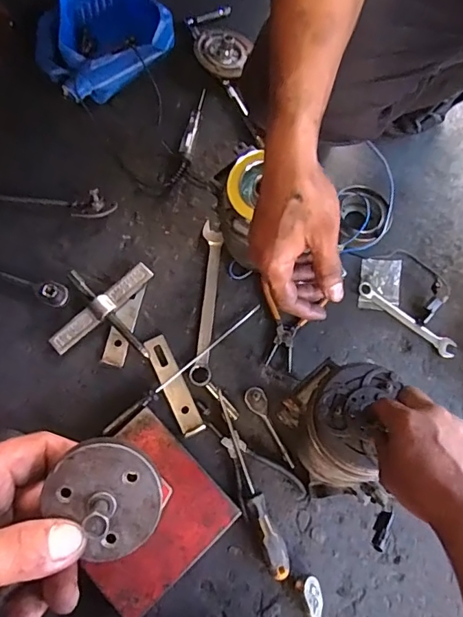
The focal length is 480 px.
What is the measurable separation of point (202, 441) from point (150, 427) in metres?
0.08

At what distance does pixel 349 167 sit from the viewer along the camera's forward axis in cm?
80.9

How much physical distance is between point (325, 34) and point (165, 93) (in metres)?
0.50

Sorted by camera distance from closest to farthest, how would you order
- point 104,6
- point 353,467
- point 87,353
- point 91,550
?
1. point 91,550
2. point 353,467
3. point 87,353
4. point 104,6

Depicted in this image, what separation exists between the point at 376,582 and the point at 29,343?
1.921ft

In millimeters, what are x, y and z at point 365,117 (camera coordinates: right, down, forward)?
(136, -193, 491)

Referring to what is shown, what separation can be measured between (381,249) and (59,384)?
0.52 meters

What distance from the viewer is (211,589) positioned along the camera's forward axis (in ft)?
2.08

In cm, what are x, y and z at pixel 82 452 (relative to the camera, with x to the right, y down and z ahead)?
(-7.3, 7.1, 23.8)

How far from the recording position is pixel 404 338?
73.1 centimetres

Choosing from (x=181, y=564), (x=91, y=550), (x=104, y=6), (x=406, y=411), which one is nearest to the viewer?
(x=91, y=550)

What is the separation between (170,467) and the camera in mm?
635

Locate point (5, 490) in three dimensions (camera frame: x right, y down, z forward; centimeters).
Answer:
(-11.0, 8.9, 23.7)

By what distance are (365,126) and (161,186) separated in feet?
1.25

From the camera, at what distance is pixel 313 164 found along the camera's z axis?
369 millimetres

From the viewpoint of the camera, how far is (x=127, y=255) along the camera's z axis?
0.75 m

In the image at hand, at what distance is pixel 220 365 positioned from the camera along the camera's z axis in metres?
0.71

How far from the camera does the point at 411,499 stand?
389 mm

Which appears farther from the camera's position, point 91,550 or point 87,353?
point 87,353

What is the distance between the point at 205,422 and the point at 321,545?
22.7 centimetres

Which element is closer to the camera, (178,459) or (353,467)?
(353,467)

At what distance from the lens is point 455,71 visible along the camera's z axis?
670 millimetres

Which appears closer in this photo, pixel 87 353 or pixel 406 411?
pixel 406 411
